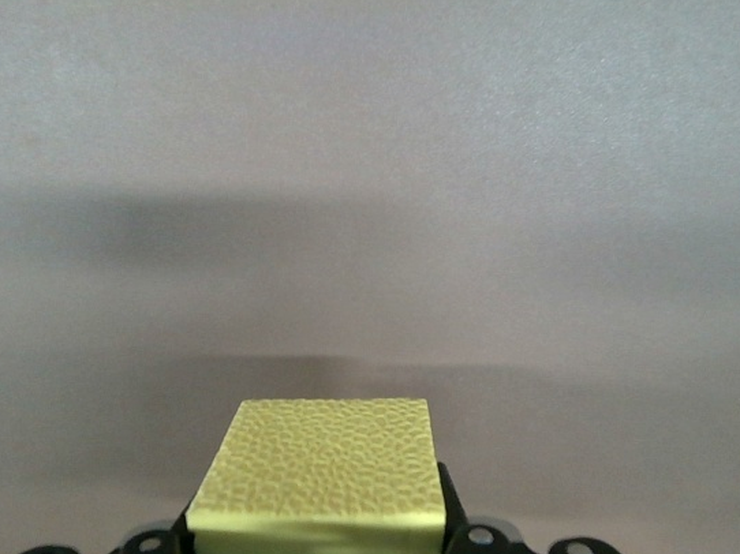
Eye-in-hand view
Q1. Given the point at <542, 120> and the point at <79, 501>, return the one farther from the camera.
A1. the point at <79, 501>

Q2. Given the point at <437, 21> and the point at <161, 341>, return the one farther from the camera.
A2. the point at <161, 341>

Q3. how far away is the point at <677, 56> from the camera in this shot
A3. roughly 203 millimetres

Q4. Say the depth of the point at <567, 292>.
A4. roughly 224 millimetres

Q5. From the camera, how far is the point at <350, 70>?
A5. roughly 207 millimetres

